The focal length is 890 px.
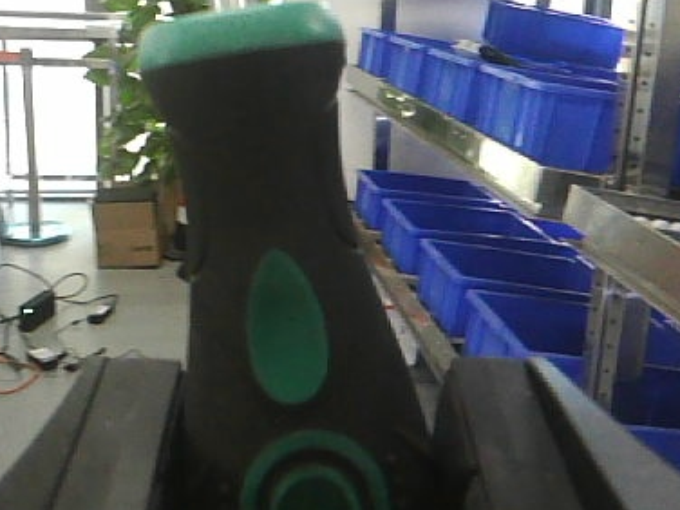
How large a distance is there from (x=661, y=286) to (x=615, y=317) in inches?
16.25

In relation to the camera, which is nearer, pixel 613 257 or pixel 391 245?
pixel 613 257

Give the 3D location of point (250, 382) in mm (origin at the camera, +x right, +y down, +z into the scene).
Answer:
(-10, 14, 99)

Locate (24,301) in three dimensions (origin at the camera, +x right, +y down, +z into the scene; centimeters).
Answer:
(-113.7, 16.6, 323.3)

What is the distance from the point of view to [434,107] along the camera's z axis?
2221mm

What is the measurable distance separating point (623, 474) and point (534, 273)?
2413mm

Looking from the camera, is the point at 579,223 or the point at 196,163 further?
the point at 579,223

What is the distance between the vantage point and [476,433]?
3.71 inches

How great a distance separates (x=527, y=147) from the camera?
1.694 meters

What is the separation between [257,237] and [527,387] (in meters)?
0.034

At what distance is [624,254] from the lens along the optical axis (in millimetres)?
1292

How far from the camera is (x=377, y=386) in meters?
0.101

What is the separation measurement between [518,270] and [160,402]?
2.395 meters

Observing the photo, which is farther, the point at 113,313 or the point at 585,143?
the point at 113,313

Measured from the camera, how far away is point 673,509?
80mm

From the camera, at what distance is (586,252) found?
4.624 feet

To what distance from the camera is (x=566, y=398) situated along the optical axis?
3.86 inches
